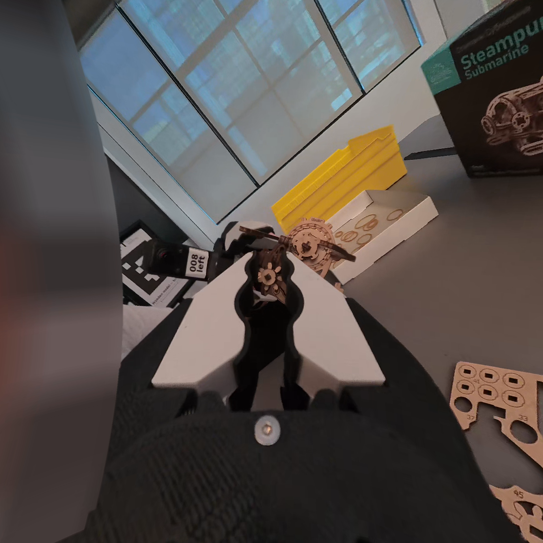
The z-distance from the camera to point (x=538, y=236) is 0.2 meters.
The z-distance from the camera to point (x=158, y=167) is 2.6 meters.
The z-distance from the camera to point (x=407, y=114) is 2.6 meters.
